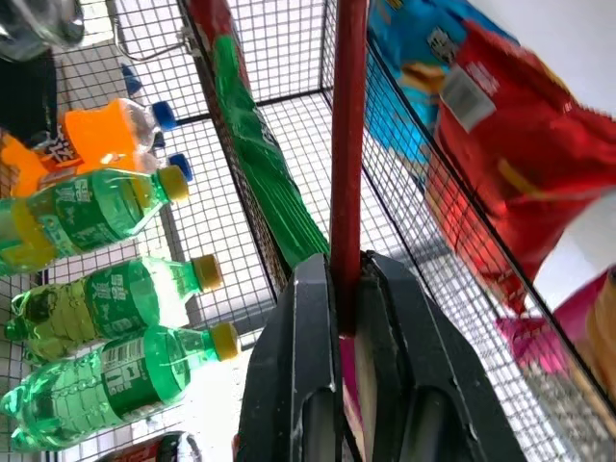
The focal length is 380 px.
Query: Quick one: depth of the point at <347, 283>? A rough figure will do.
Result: around 3 inches
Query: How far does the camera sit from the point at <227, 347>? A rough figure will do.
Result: around 11 inches
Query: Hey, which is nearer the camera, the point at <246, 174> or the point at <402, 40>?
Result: the point at <246, 174>
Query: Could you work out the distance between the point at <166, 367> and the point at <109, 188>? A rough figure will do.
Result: around 6 inches
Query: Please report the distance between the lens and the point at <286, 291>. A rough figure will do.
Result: around 3 inches
